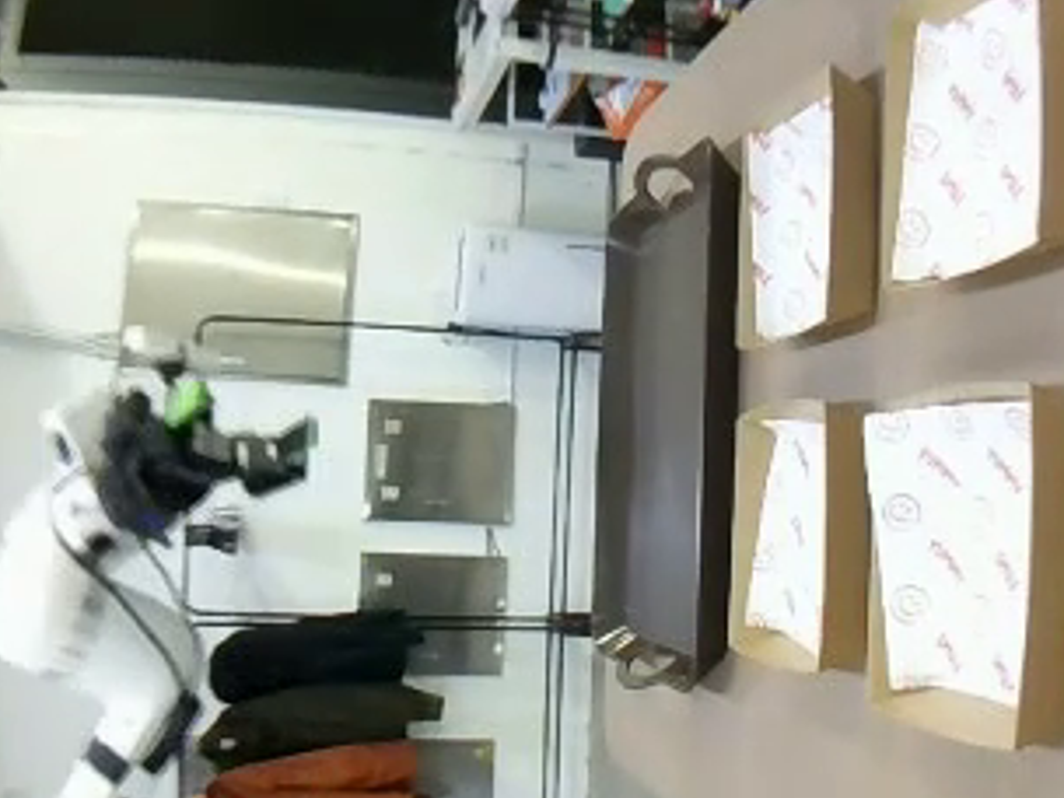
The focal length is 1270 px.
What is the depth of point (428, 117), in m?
4.291
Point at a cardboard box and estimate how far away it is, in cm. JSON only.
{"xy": [754, 439], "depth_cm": 78.9}
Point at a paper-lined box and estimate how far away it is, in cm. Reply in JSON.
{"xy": [971, 467], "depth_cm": 52.3}
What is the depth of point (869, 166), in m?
0.665
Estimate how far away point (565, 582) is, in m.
4.353
